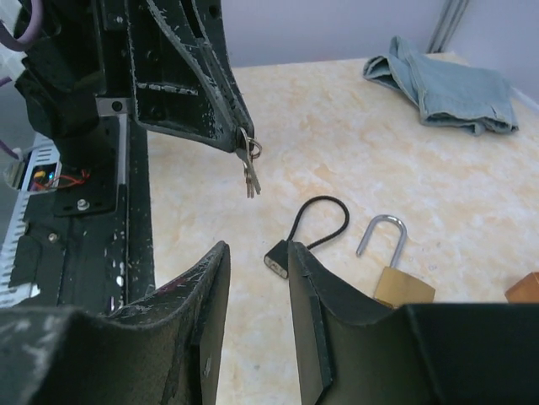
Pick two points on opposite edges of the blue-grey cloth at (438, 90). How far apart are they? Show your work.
Physical size ~ 27.7 cm
Endpoints: (366, 64), (515, 118)
Size in the image = sqrt((515 - 366)**2 + (118 - 64)**2) = 158 px
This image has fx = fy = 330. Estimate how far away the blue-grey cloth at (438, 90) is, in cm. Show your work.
Depth = focal length * physical size / size in the image = 330 * 27.7 / 158 = 57.9 cm
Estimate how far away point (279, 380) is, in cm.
29.6
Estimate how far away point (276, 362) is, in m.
0.307
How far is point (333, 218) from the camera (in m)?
0.423
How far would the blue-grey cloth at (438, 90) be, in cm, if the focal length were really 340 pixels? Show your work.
Depth = focal length * physical size / size in the image = 340 * 27.7 / 158 = 59.6 cm
